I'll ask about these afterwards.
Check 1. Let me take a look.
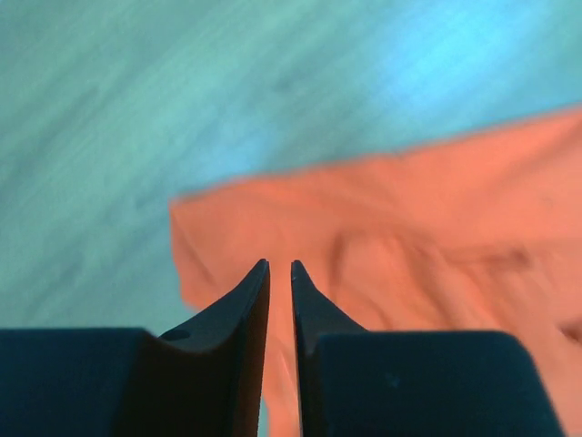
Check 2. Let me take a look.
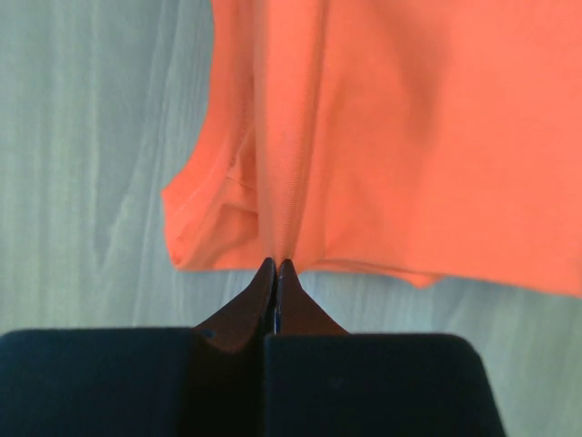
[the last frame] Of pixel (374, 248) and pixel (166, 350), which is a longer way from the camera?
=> pixel (374, 248)
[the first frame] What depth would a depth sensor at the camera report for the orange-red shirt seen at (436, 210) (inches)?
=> 8.8
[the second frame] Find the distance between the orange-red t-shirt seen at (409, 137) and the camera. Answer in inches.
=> 7.9
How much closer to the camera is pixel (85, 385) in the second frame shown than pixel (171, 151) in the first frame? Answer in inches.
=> 7.5
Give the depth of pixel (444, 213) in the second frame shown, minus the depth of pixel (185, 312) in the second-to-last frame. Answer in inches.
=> -1.8
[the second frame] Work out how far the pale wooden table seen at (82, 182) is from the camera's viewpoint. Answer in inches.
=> 9.1
